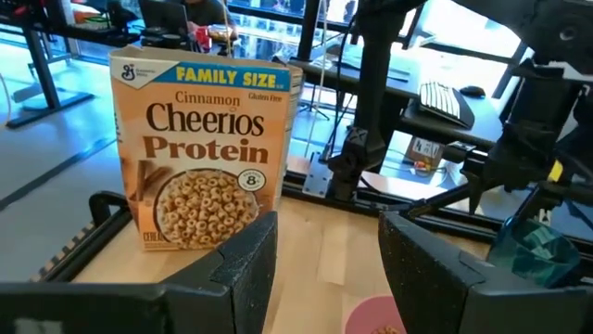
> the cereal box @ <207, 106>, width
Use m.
0.219 m
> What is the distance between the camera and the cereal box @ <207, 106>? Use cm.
37.0 cm
